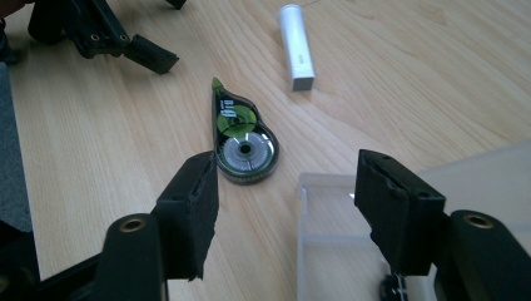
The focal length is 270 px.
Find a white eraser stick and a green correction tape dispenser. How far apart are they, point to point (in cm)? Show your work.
White eraser stick: pixel (289, 15), depth ≈ 26.0 cm
Green correction tape dispenser: pixel (246, 143), depth ≈ 20.5 cm
Offset across the image ≈ 12.9 cm
Depth offset = 26.0 - 20.5 = 5.5 cm
Straight-line distance = sqrt(offset across the image^2 + depth offset^2) = sqrt(12.9^2 + 5.5^2) = 14.0 cm
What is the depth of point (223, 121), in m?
0.214
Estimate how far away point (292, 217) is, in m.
0.194
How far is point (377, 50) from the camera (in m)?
0.272
